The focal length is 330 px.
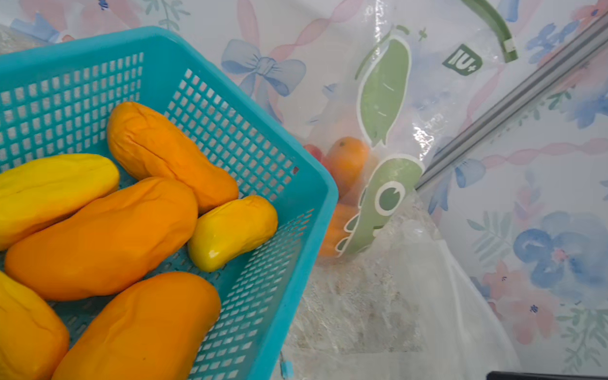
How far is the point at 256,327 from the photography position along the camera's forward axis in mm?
221

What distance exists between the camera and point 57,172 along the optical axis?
0.225 metres

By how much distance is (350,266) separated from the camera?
49.6 centimetres

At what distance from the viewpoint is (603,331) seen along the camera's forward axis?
609mm

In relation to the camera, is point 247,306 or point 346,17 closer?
point 247,306

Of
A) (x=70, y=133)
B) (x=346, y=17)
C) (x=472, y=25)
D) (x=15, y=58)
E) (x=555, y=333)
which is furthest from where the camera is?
(x=555, y=333)

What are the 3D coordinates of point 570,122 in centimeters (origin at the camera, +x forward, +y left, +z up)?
(71.1, -47.1, 10.9)

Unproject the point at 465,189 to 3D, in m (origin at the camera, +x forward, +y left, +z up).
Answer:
(0.818, -0.350, -0.005)

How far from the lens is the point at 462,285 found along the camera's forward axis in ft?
2.240

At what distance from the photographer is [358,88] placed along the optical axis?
0.339 meters

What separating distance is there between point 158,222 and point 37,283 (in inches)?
3.61

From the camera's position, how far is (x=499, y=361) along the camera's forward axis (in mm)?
596

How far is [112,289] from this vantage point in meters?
0.215

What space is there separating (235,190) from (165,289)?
0.518 feet

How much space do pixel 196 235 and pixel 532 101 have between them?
2.416 ft

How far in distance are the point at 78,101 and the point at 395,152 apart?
1.184 ft

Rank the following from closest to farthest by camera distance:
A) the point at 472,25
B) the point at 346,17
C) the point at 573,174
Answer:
the point at 472,25
the point at 346,17
the point at 573,174

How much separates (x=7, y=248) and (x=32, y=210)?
31 millimetres

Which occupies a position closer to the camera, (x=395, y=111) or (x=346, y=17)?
(x=395, y=111)

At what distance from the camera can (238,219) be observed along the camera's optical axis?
1.064 feet

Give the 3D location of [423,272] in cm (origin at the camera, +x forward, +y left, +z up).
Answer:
(61.8, -20.3, -14.1)

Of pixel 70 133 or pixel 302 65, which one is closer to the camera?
pixel 70 133

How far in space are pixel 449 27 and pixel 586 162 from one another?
45.1cm
